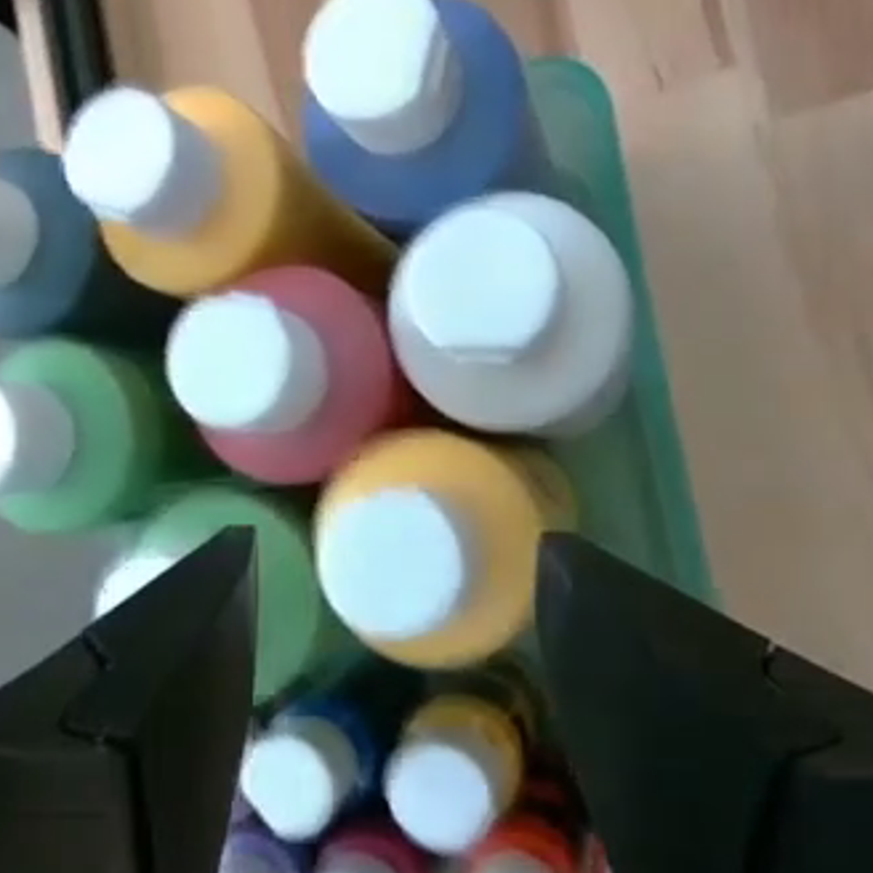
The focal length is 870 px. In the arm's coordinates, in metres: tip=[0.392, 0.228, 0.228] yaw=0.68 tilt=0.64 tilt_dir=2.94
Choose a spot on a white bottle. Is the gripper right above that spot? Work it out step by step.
White bottle: at (509, 296)
Spot straight below the gripper: (518, 572)
Gap right in the image: about 0.006 m
Gap up in the image: about 0.048 m
Image right, in the arm's axes = (cos(yaw), sin(yaw)) = (cos(0.68), sin(0.68)) = (0.778, 0.629)
Image up, in the arm's axes = (-sin(yaw), cos(yaw)) = (-0.629, 0.778)
Move = gap right * image right + gap up * image up = 0.006 * (0.778, 0.629) + 0.048 * (-0.629, 0.778) = (-0.026, 0.041) m
New position = tip + move = (0.392, 0.228) + (-0.026, 0.041) = (0.366, 0.269) m
Distance to move = sqrt((-0.026)^2 + 0.041^2) = 0.049 m
Lined up (within 0.02 m)? 0.049 >= 0.02, so no
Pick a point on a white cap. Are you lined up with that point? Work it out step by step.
White cap: at (384, 81)
Spot straight below the gripper: (518, 572)
Gap right in the image: about -0.014 m
Gap up in the image: about 0.089 m
Image right, in the arm's axes = (cos(yaw), sin(yaw)) = (cos(0.68), sin(0.68)) = (0.778, 0.629)
Image up, in the arm's axes = (-sin(yaw), cos(yaw)) = (-0.629, 0.778)
Move = gap right * image right + gap up * image up = -0.014 * (0.778, 0.629) + 0.089 * (-0.629, 0.778) = (-0.067, 0.060) m
New position = tip + move = (0.392, 0.228) + (-0.067, 0.060) = (0.325, 0.288) m
Distance to move = sqrt((-0.067)^2 + 0.060^2) = 0.090 m
Lined up (within 0.02 m)? 0.090 >= 0.02, so no
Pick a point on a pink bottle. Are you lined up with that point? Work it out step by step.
Pink bottle: at (291, 387)
Spot straight below the gripper: (518, 572)
Gap right in the image: about -0.038 m
Gap up in the image: about 0.036 m
Image right, in the arm's axes = (cos(yaw), sin(yaw)) = (cos(0.68), sin(0.68)) = (0.778, 0.629)
Image up, in the arm's axes = (-sin(yaw), cos(yaw)) = (-0.629, 0.778)
Move = gap right * image right + gap up * image up = -0.038 * (0.778, 0.629) + 0.036 * (-0.629, 0.778) = (-0.052, 0.004) m
New position = tip + move = (0.392, 0.228) + (-0.052, 0.004) = (0.340, 0.232) m
Distance to move = sqrt((-0.052)^2 + 0.004^2) = 0.052 m
Lined up (within 0.02 m)? 0.052 >= 0.02, so no
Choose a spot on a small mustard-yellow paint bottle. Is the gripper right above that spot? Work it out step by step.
Small mustard-yellow paint bottle: at (206, 200)
Spot straight below the gripper: (518, 572)
Gap right in the image: about -0.064 m
Gap up in the image: about 0.081 m
Image right, in the arm's axes = (cos(yaw), sin(yaw)) = (cos(0.68), sin(0.68)) = (0.778, 0.629)
Image up, in the arm's axes = (-sin(yaw), cos(yaw)) = (-0.629, 0.778)
Move = gap right * image right + gap up * image up = -0.064 * (0.778, 0.629) + 0.081 * (-0.629, 0.778) = (-0.101, 0.023) m
New position = tip + move = (0.392, 0.228) + (-0.101, 0.023) = (0.291, 0.251) m
Distance to move = sqrt((-0.101)^2 + 0.023^2) = 0.104 m
Lined up (within 0.02 m)? 0.104 >= 0.02, so no
